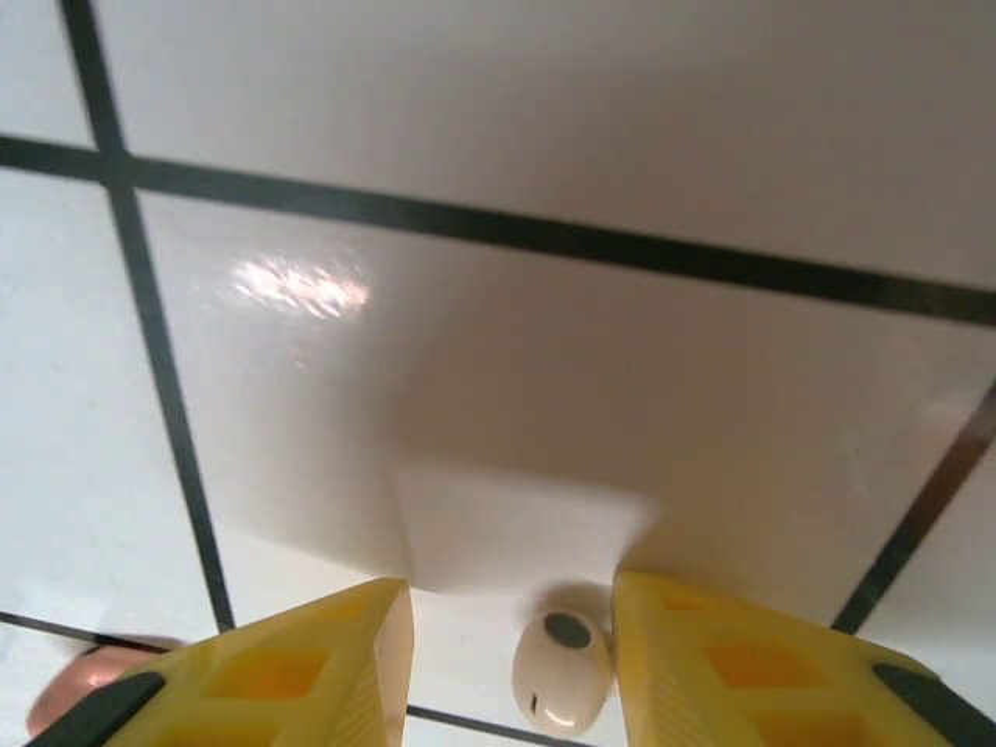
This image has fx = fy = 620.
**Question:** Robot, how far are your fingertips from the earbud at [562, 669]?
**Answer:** 0.5 inches.

